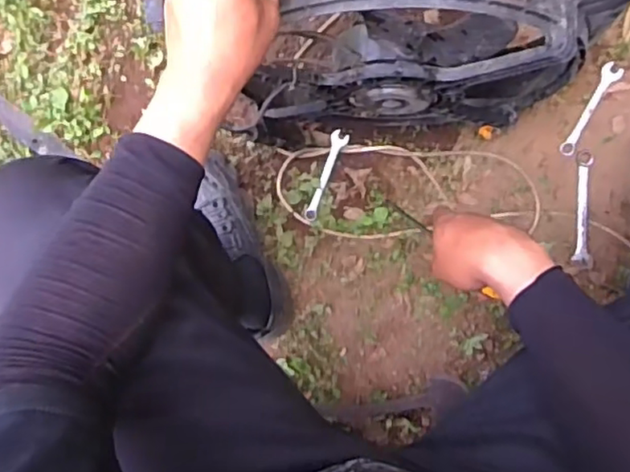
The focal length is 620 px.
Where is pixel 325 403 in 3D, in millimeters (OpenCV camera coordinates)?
(16, 244, 900)

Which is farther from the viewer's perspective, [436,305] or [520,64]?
[436,305]

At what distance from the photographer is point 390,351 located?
905mm

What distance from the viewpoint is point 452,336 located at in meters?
0.902

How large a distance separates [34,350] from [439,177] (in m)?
0.659

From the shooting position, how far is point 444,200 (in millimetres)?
905

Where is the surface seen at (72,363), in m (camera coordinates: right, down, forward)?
(-0.150, 0.079, 0.375)

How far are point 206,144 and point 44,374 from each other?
0.647 ft

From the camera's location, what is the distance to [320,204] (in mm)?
909

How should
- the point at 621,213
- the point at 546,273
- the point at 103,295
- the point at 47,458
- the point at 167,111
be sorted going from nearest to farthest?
the point at 47,458
the point at 103,295
the point at 167,111
the point at 546,273
the point at 621,213

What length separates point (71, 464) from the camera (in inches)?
12.75

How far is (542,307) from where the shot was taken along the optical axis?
499mm

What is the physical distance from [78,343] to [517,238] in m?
0.359

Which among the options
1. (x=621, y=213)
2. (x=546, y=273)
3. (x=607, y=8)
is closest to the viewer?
(x=546, y=273)

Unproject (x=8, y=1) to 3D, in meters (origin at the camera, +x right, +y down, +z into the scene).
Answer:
(-0.470, -0.361, 0.925)

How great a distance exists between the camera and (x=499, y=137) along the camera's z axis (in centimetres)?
91.2

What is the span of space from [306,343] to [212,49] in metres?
0.546

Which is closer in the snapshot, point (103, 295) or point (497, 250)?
point (103, 295)

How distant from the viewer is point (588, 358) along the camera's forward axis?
18.65 inches

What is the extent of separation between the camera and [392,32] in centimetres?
60.5

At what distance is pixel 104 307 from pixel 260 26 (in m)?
0.240

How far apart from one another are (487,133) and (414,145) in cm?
10.3

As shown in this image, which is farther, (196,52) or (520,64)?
(520,64)
